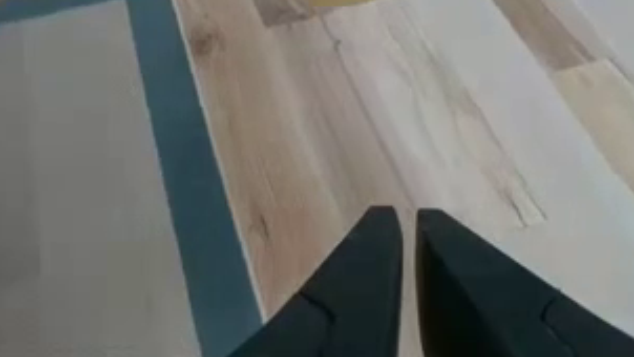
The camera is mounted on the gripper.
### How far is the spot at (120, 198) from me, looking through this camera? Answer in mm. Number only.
321

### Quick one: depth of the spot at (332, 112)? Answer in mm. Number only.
346

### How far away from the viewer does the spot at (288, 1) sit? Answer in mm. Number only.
396

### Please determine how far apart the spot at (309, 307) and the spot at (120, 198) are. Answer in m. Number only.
0.265

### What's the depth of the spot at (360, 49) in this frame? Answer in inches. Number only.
14.6

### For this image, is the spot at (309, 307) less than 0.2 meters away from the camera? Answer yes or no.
yes

